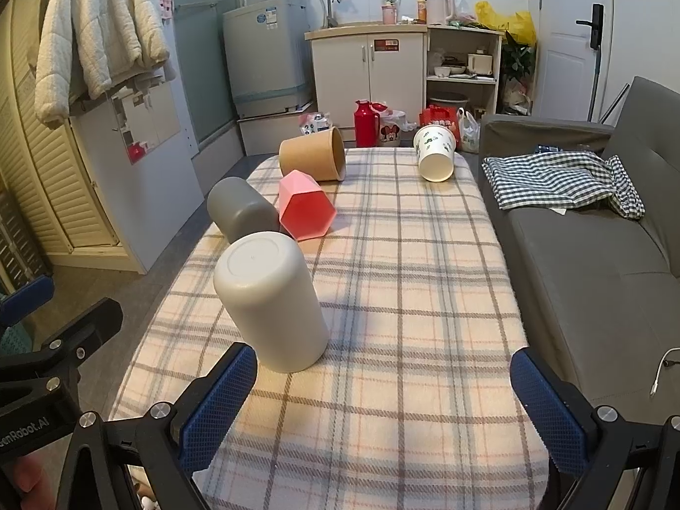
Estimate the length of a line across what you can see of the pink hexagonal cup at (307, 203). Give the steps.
True size: about 6.1 cm
Opposite edges: (281, 223), (323, 191)
Size in the image = sqrt((323 - 281)^2 + (223 - 191)^2) = 53 px
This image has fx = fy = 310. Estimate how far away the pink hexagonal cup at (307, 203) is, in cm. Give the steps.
Depth = focal length * true size / size in the image = 310 * 6.1 / 53 = 35.7 cm
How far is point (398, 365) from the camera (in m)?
0.24
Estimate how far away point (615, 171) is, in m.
0.79
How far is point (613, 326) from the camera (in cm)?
46.9
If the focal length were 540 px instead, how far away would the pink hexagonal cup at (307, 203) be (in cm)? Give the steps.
Depth = focal length * true size / size in the image = 540 * 6.1 / 53 = 62.2 cm
